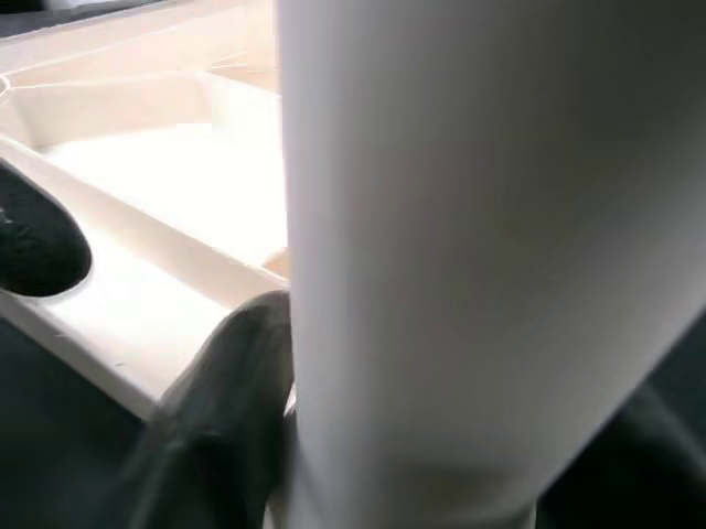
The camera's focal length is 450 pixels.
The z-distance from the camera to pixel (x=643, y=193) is 0.048 meters.
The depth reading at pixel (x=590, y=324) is 0.057 meters.
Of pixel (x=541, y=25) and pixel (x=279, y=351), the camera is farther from pixel (x=279, y=351).
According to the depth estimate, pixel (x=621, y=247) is 0.051 meters from the camera.
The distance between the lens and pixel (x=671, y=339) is 0.063 meters.
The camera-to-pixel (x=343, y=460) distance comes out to 0.059 meters.
